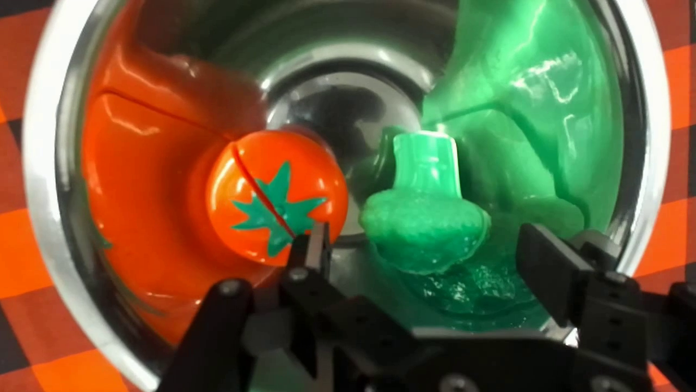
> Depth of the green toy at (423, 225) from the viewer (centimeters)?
Somewhere near 15.2 centimeters.
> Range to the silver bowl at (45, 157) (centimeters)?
The silver bowl at (45, 157) sits about 12.7 centimeters away.
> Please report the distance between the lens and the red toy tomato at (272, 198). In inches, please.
It's 6.2 inches away.
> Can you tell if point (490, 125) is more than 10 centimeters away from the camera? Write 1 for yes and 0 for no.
1
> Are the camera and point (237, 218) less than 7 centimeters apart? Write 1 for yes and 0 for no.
0
